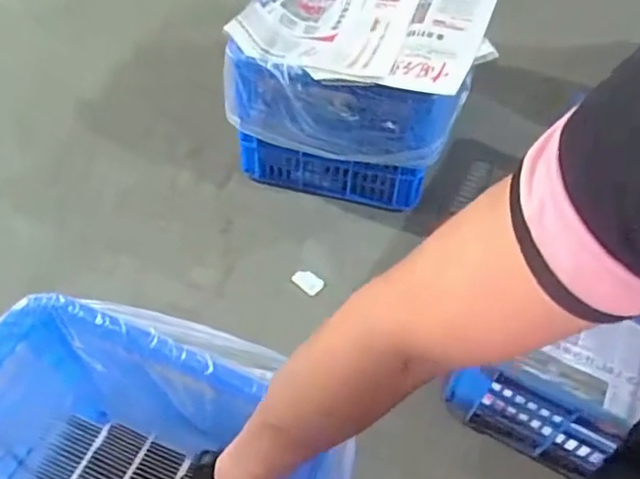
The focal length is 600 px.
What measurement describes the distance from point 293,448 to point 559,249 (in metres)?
0.29

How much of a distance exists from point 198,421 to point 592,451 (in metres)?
0.47

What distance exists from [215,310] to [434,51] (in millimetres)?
522

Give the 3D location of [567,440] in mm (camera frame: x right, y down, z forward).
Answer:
(306, 248, 734)

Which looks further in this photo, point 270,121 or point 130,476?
point 270,121

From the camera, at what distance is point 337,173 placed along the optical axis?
1.04m

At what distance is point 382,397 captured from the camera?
1.413 ft

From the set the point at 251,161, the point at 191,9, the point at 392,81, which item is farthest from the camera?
the point at 191,9

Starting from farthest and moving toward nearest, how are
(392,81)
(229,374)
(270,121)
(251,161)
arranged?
(251,161)
(270,121)
(392,81)
(229,374)

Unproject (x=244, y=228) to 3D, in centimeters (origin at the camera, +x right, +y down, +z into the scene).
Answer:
(-13.4, -2.0, 108.9)

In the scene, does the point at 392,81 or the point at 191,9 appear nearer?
the point at 392,81

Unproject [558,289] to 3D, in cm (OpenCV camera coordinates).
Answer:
(11.1, 2.3, 27.6)

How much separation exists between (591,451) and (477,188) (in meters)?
0.53

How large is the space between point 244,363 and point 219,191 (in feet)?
1.85

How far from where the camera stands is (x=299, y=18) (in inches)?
40.48

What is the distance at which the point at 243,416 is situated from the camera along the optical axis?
595 millimetres

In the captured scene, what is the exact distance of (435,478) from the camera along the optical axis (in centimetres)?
77.7

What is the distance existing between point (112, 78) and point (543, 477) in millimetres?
1022

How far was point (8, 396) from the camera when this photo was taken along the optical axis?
637mm

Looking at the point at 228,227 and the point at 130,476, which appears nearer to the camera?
the point at 130,476

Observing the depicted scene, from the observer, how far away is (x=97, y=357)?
0.64 meters

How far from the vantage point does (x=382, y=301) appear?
1.252 feet

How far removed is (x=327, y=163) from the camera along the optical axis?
1.02 meters
